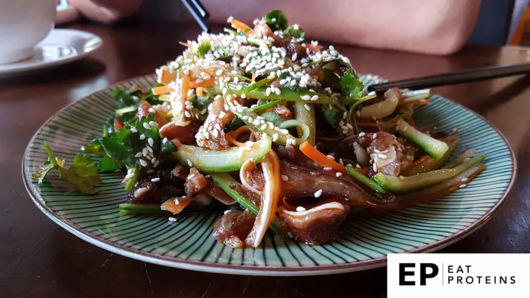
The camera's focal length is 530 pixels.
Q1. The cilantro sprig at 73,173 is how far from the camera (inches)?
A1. ~10.8 inches.

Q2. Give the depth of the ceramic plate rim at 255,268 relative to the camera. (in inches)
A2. ~8.1 inches.

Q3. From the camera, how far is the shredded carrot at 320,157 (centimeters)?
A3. ~26.4 centimeters.

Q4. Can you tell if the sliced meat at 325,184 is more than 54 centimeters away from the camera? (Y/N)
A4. N.

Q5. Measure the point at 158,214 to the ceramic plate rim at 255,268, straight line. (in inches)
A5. ~2.9 inches.

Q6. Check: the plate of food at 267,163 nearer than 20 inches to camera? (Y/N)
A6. Y.

